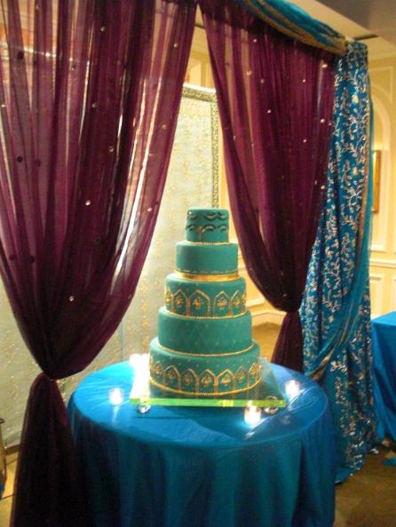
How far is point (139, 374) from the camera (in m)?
1.961
